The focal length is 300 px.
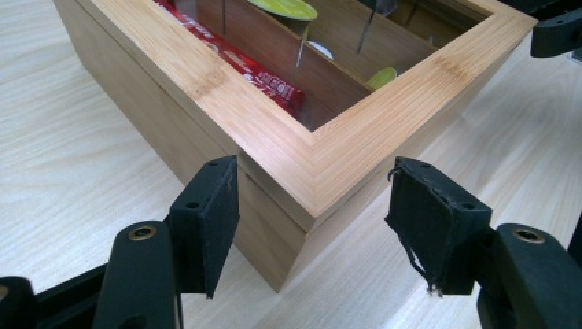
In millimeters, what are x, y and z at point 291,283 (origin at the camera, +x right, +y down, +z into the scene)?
(0, 63, 158)

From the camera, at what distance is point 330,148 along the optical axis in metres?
0.102

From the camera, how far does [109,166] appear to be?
182 millimetres

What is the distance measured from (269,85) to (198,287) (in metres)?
0.138

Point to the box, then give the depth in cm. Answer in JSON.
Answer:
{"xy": [302, 170], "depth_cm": 9.5}

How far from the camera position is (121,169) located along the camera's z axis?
182 mm

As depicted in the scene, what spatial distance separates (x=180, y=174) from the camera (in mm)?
174

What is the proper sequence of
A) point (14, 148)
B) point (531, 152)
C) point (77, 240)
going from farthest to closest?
1. point (531, 152)
2. point (14, 148)
3. point (77, 240)

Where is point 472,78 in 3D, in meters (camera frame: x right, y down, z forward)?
(0.088, -0.042, 0.144)

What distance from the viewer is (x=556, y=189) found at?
22.9 centimetres

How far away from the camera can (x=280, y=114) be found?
10.8 centimetres

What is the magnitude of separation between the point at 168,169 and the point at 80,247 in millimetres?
62

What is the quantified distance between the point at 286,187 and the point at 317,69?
9.3cm

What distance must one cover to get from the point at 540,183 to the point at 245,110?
0.248 m

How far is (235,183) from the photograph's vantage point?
0.296 feet

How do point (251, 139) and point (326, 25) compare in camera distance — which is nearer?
point (251, 139)

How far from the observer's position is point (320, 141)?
0.103 m

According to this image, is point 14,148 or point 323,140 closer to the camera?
point 323,140
